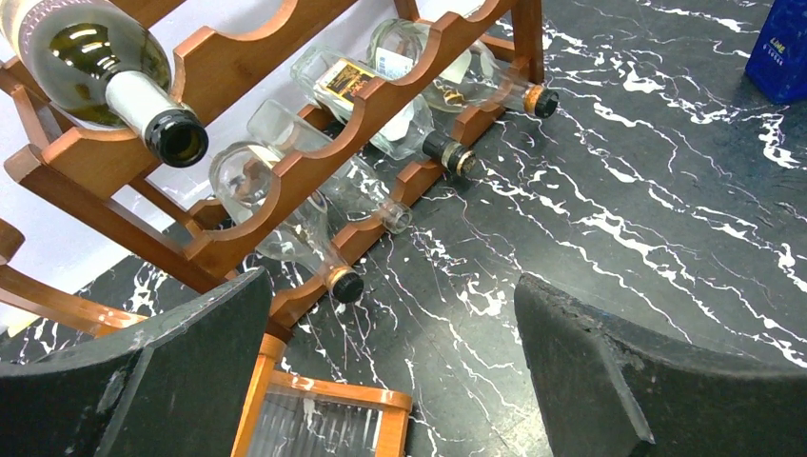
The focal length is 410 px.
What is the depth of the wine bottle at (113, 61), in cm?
25.9
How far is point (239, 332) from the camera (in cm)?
12.3
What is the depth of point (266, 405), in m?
0.36
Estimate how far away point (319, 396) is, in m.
0.34
